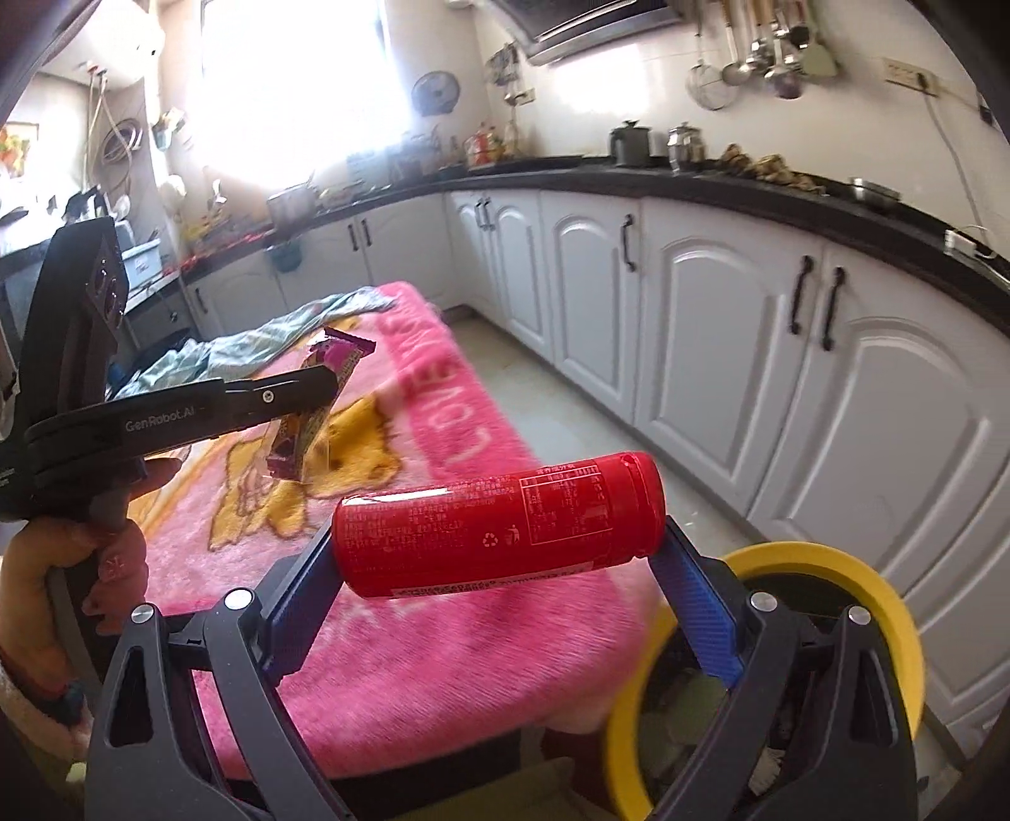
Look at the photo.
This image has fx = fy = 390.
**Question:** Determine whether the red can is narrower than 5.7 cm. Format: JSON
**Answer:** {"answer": true}

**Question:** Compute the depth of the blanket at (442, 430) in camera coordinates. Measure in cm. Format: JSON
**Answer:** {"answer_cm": 35.0}

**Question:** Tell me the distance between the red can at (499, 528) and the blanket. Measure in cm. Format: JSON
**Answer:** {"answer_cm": 26.2}

